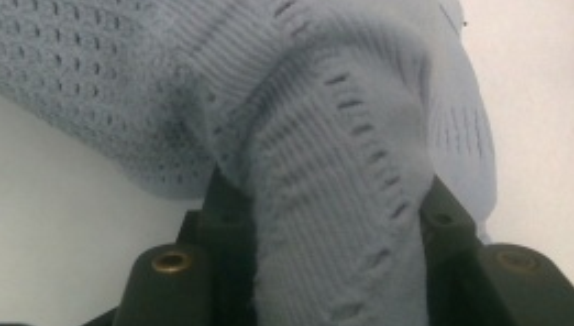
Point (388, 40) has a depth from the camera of 3.2 inches.
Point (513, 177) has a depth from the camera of 8.7 inches.
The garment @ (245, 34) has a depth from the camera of 3.0 inches.
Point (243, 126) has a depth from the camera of 3.3 inches.
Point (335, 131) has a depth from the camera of 3.1 inches.
